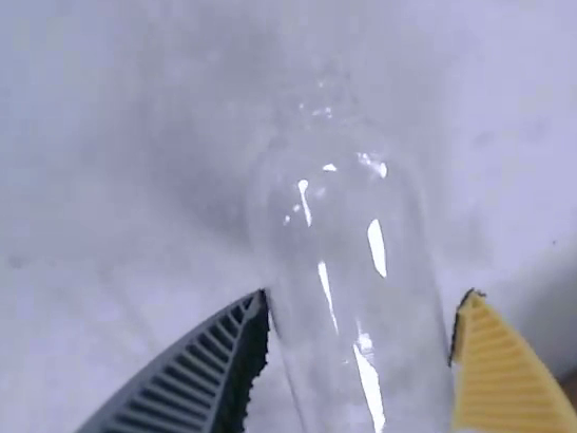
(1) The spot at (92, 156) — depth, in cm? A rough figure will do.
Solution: About 13 centimeters.
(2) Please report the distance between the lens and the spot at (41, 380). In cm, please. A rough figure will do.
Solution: The camera is 15 centimeters from the spot at (41, 380).
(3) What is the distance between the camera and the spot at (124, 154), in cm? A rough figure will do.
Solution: I'd estimate 13 centimeters.
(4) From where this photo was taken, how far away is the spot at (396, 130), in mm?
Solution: Estimated at 127 millimeters.
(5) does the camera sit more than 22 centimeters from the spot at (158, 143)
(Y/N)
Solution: N
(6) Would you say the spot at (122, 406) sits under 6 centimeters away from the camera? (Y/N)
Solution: N
